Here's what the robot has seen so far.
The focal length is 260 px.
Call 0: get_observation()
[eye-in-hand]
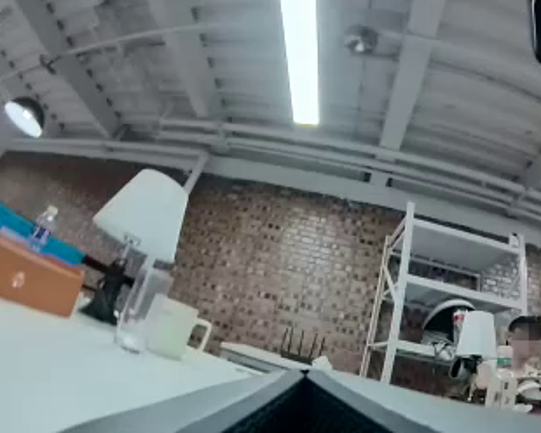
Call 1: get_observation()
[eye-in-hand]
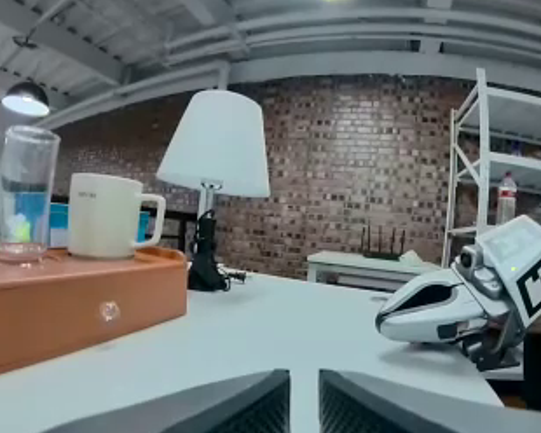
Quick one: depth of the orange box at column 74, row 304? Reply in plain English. About 0.20 m.
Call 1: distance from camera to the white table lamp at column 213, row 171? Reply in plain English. That's 0.42 m.
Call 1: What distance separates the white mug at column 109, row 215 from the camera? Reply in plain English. The depth is 0.29 m.
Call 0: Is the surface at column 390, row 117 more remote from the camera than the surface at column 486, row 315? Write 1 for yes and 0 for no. 1
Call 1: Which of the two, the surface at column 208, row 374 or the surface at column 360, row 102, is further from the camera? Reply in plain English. The surface at column 360, row 102, by depth.
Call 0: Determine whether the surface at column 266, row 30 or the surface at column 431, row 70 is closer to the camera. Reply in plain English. That would be the surface at column 431, row 70.
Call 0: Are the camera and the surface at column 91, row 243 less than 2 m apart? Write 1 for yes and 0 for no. 0
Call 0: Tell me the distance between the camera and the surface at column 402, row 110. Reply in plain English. Depth: 1.83 m.
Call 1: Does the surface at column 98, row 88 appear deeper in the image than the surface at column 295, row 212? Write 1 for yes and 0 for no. 1
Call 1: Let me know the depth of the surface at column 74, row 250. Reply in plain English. I'd say 0.28 m.
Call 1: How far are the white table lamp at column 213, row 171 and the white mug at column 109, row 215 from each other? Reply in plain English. roughly 0.18 m
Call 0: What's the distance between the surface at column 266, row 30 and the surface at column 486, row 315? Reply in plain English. They're about 2.48 m apart.
